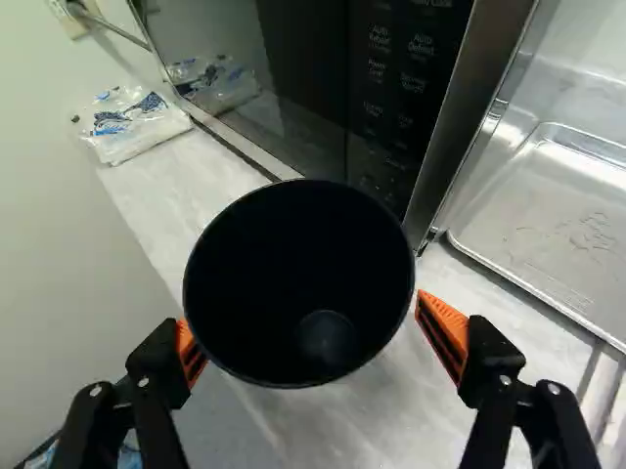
Between the shallow metal tray at (552, 230) and the plastic packet at (131, 123), the one that comes first in depth is the shallow metal tray.
Given the spot at pixel (419, 400) and the spot at pixel (129, 80), the farther one from the lens is the spot at pixel (129, 80).
Depth-wise, of the spot at pixel (552, 235) and the spot at pixel (416, 45), the nearer is the spot at pixel (416, 45).
